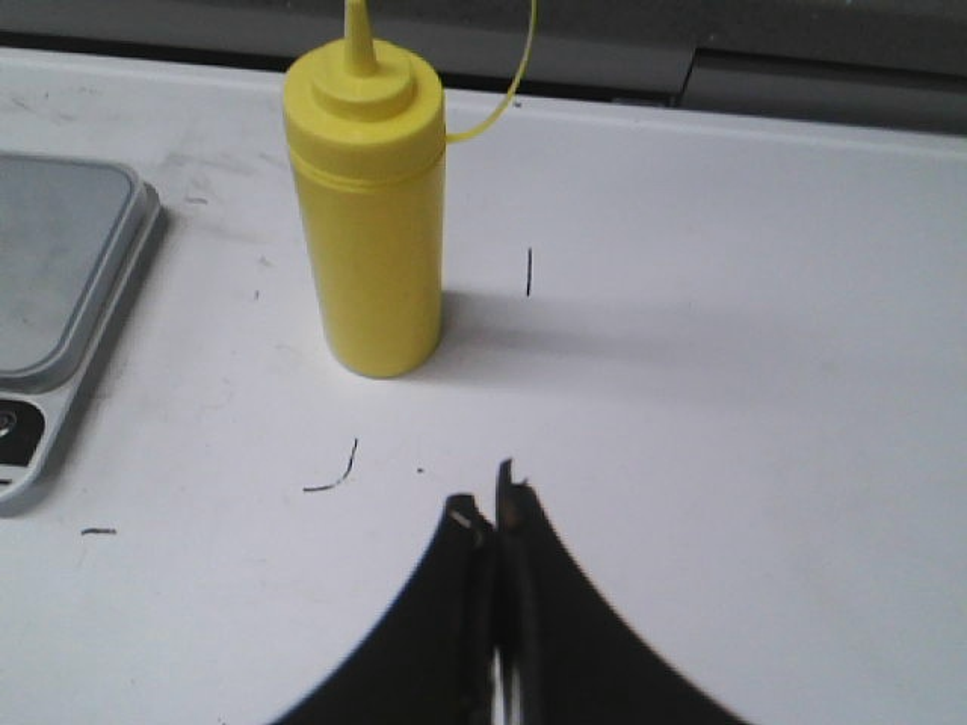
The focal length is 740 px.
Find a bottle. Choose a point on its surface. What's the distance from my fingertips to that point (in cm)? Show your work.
Where the fingertips would meet: at (498, 549), depth ≈ 11.7 cm
Bottle: at (364, 98), depth ≈ 26.0 cm
Forward = object depth − fingertip depth = 26.0 − 11.7 = 14.3 cm
Right of the fingertips ≈ -4.3 cm
Down from the fingertips ≈ -11.8 cm
Distance = √(forward² + right² + down²) = √(14.3² + (-4.3)² + (-11.8)²) = 19.0 cm
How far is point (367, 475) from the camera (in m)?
0.365
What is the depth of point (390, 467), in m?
0.368
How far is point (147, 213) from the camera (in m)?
0.422
